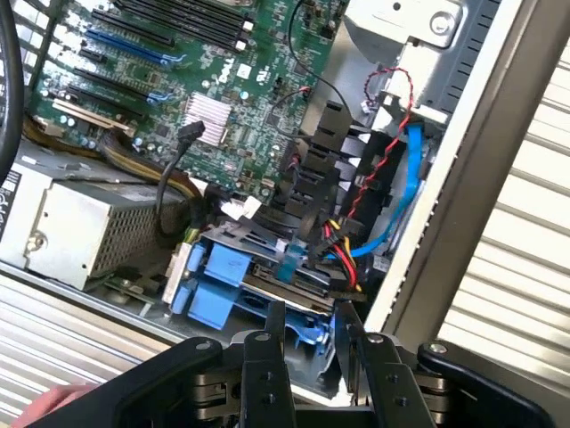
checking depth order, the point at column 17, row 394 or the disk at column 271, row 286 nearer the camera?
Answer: The disk at column 271, row 286 is closest.
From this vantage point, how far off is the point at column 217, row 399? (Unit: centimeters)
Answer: 9.9 cm from the camera.
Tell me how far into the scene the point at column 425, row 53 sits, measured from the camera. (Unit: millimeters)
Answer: Estimated at 274 mm.
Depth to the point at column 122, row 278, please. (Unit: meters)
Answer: It's 0.272 m away.
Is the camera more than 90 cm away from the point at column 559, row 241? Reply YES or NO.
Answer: NO
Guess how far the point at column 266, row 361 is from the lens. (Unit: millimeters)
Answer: Close to 94 mm.
